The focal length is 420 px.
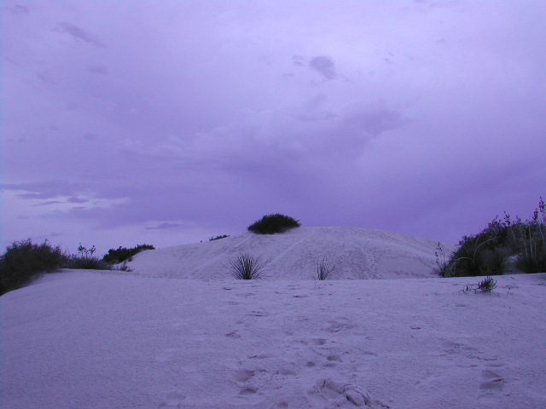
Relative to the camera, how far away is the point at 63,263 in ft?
32.0

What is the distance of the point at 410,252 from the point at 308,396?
464 inches

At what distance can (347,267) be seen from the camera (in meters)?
12.5

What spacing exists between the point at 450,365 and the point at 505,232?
10667 mm

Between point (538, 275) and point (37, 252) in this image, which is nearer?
point (538, 275)

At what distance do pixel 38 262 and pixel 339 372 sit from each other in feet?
26.7

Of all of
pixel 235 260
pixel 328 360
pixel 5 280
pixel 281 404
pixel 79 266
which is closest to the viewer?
pixel 281 404

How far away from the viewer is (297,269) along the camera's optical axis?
12.6 meters

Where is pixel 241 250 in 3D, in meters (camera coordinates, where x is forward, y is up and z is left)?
(15.33, -1.66, 1.16)

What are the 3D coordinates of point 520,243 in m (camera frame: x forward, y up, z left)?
(9.93, -0.92, -5.84)

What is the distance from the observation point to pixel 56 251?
957cm

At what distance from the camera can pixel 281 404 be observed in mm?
2836

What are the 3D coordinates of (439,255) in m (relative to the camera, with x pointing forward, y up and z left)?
(13.45, -1.62, -5.33)

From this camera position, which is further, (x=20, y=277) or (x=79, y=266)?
(x=79, y=266)

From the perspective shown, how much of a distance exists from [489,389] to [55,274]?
8.83m

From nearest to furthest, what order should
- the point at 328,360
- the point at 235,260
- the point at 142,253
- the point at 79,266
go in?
the point at 328,360, the point at 79,266, the point at 235,260, the point at 142,253

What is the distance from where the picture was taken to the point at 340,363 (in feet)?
11.0

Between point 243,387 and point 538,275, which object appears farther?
point 538,275

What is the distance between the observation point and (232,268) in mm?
12820

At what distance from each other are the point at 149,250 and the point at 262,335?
16.2 meters

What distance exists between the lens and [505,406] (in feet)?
8.85

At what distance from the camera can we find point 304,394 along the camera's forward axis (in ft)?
9.60

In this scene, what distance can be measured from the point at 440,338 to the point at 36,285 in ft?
24.4
